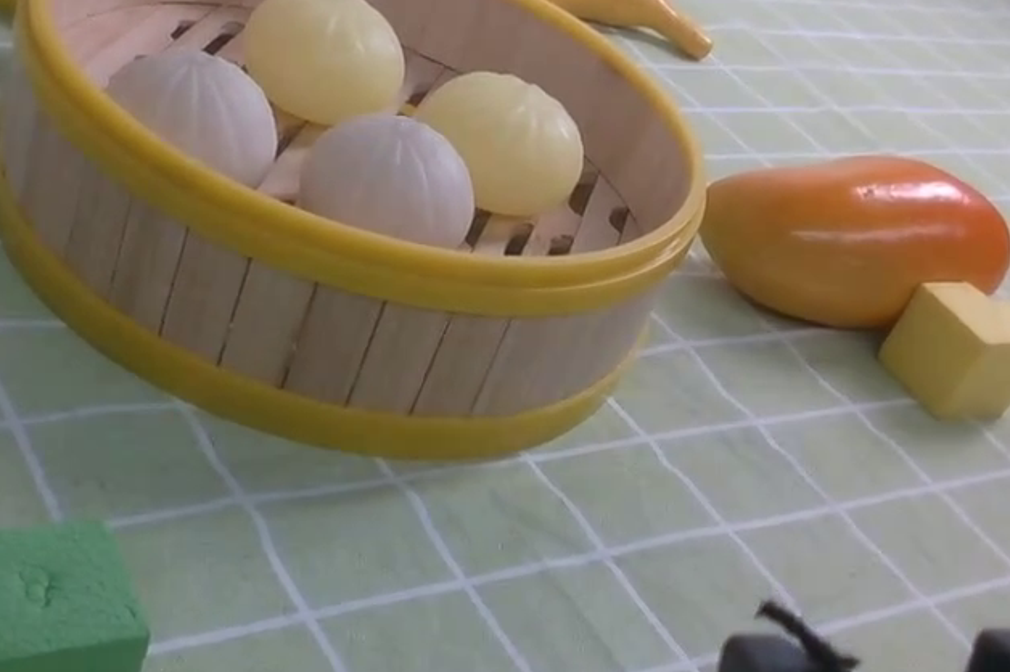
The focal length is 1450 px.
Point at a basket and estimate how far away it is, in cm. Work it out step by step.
Location: (375, 346)
Edges: (10, 77), (655, 292)
Size in the image = √((655 - 10)² + (292 - 77)²) = 680 px
Real size ≈ 19.1 cm
Depth = focal length · real size / size in the image = 1450 · 19.1 / 680 = 40.7 cm
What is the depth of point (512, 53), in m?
0.526
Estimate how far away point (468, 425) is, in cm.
40.1
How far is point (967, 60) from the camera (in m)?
0.859
